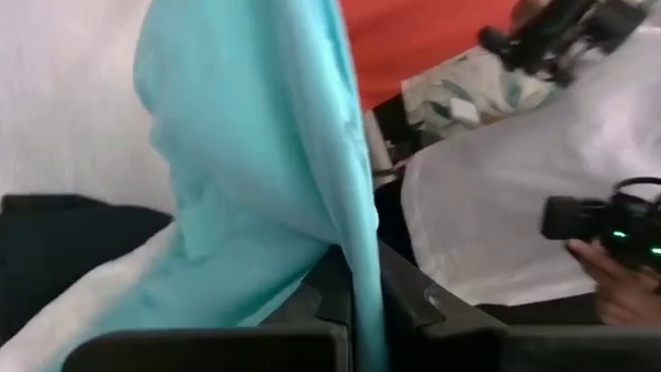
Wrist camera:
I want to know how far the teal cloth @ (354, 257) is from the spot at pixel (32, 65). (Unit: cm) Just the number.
39

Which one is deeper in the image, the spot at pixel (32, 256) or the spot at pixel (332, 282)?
spot at pixel (32, 256)

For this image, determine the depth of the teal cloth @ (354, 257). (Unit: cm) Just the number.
8

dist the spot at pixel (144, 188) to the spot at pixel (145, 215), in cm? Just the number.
4

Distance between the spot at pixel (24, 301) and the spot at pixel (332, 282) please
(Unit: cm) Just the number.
32

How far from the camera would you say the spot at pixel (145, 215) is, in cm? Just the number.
35

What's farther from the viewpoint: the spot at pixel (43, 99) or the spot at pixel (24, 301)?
spot at pixel (43, 99)

